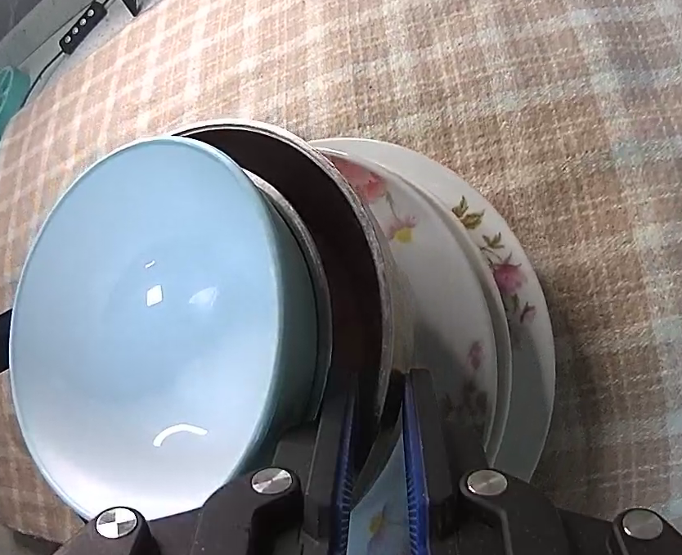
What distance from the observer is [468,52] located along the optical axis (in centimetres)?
23.0

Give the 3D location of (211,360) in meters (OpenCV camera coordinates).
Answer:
(-0.034, 0.022, 0.126)

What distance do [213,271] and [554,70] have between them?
184mm

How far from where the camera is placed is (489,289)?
0.530 ft

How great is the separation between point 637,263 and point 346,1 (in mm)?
220

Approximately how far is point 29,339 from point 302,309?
10.4cm

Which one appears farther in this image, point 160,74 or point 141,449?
point 160,74

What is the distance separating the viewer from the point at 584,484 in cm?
17.7

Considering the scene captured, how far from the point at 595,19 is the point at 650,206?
0.101 meters

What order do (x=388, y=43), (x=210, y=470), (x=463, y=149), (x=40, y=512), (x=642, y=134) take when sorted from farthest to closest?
(x=40, y=512)
(x=388, y=43)
(x=463, y=149)
(x=642, y=134)
(x=210, y=470)

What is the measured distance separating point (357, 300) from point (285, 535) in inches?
2.60

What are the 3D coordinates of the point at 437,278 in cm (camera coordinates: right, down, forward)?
(3.2, 0.1, 16.5)

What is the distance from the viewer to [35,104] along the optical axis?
44.1cm

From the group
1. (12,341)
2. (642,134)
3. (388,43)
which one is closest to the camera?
(12,341)

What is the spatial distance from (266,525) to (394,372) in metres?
0.058

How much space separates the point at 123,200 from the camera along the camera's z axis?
14.4 centimetres

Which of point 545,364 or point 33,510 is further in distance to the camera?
point 33,510

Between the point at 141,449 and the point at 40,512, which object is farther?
the point at 40,512

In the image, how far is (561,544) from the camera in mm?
60

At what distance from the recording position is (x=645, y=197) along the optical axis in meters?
0.183

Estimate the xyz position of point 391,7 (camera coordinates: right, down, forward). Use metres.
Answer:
(0.027, -0.153, 0.256)

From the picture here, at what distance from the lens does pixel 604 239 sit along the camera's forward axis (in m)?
0.189

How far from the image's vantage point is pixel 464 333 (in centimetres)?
15.7
